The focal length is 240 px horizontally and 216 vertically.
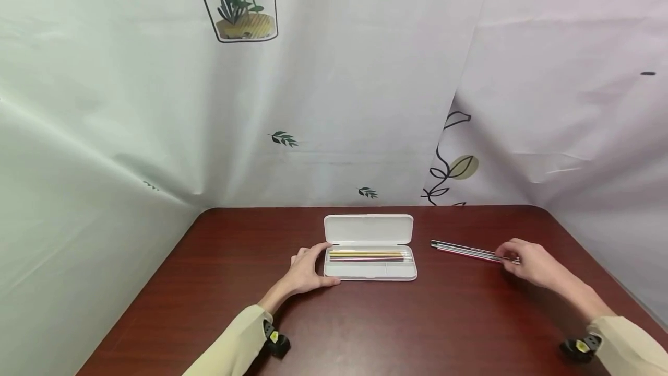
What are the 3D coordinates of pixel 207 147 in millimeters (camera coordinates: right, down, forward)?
(-305, -105, 556)

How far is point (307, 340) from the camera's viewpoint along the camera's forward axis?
16.87 inches

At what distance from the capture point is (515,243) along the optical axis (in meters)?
0.483

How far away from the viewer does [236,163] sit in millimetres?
608

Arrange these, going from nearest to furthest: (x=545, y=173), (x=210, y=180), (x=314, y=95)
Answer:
1. (x=314, y=95)
2. (x=545, y=173)
3. (x=210, y=180)

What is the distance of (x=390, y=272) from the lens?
1.728 ft

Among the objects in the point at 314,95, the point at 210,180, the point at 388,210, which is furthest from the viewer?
the point at 388,210

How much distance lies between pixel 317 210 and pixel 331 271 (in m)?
0.261

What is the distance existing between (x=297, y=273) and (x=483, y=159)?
52.5cm

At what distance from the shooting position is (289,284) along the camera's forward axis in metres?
0.453

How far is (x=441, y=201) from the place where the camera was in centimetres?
69.5

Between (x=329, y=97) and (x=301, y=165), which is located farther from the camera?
(x=301, y=165)

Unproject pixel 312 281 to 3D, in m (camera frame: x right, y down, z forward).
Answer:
(-0.052, 0.204, 0.478)

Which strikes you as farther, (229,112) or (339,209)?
(339,209)

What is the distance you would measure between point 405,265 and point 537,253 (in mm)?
243

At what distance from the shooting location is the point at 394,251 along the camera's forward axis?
0.563m

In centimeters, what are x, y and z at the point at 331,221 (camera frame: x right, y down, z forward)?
(-1.9, 8.4, 56.0)

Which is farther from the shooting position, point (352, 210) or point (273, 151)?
point (352, 210)

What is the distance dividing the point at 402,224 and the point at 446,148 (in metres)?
0.228

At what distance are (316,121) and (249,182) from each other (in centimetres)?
27.7

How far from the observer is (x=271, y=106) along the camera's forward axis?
49.9 centimetres

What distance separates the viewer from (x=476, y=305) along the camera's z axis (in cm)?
46.3

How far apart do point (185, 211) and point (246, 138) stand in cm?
29.6
